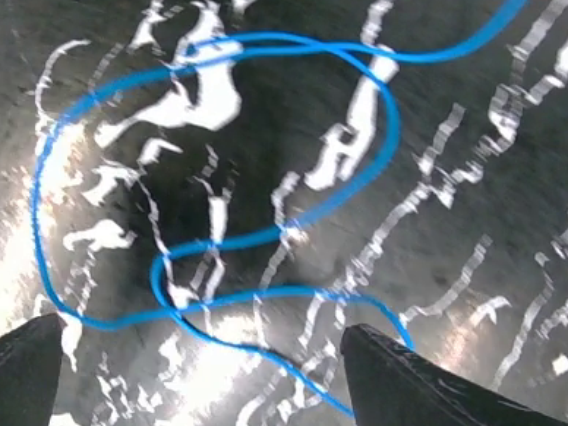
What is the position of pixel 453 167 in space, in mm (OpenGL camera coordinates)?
(59, 16, -212)

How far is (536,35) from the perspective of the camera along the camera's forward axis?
0.211 meters

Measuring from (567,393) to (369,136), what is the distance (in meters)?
0.130

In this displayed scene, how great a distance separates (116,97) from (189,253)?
0.059 metres

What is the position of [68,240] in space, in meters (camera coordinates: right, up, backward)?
(-0.075, -0.009, -0.192)

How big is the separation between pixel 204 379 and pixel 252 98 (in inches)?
4.04

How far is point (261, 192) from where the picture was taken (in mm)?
201

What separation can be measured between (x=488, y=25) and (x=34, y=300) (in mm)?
183

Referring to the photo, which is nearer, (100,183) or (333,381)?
(100,183)

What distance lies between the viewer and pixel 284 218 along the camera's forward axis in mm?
204

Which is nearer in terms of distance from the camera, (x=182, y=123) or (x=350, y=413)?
(x=182, y=123)

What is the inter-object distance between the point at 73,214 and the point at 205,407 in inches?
3.42

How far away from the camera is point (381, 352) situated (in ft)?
0.409

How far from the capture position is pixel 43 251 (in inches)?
7.50

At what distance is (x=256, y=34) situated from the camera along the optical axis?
0.194 meters

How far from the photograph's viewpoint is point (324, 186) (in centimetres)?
20.5

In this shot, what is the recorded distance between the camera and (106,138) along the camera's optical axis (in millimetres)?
189

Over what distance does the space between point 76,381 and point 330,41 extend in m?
0.149

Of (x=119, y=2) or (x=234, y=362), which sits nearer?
(x=119, y=2)

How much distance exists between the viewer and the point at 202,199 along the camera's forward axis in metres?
0.198

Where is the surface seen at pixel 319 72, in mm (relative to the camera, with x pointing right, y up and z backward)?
(11, 47, -199)
